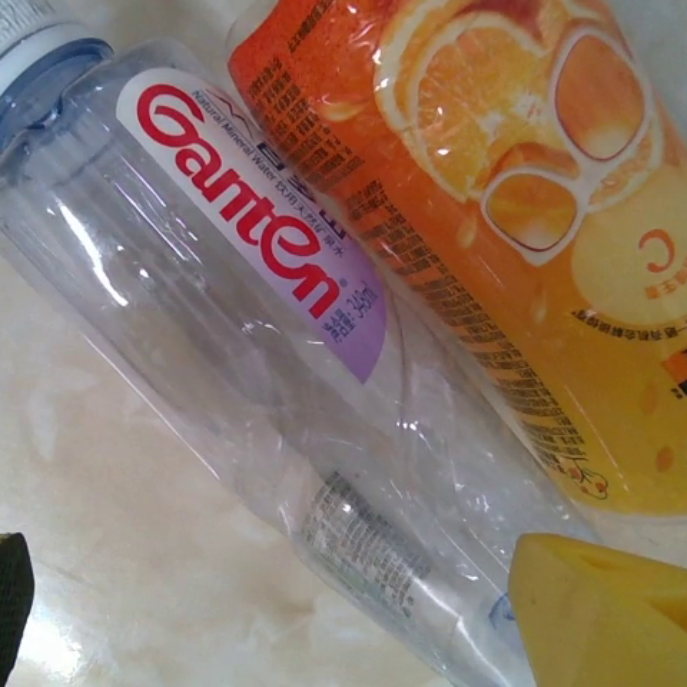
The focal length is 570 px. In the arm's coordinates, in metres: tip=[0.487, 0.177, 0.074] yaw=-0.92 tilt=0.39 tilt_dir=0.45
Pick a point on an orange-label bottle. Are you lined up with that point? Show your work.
Orange-label bottle: pixel (525, 244)
Spot straight below the gripper: (251, 462)
Error right in the picture ≈ 0.044 m
Error up in the picture ≈ 0.053 m
Picture right, in the arm's axes = (cos(yaw), sin(yaw)) = (cos(-0.92), sin(-0.92)) = (0.606, -0.796)
Picture up, in the arm's axes = (-sin(yaw), cos(yaw)) = (0.796, 0.606)
Move = error right × picture right + error up × picture up = 0.044 × (0.606, -0.796) + 0.053 × (0.796, 0.606) = (0.069, -0.003) m
Goal = tip + move = (0.487, 0.177) + (0.069, -0.003) = (0.556, 0.174) m
Distance to move = √(0.069² + (-0.003)²) = 0.069 m
Lined up (within 0.02 m)? 0.069 ≥ 0.02, so no
